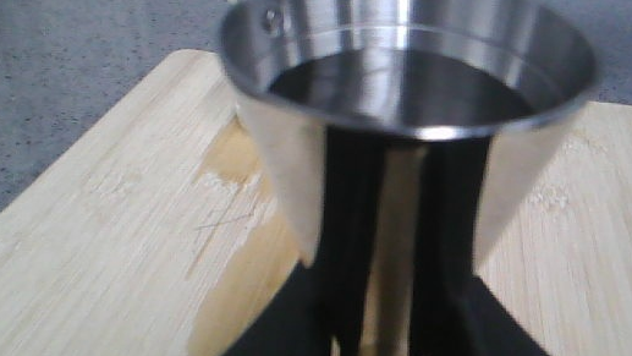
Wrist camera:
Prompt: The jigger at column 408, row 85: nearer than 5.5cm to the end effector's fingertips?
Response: yes

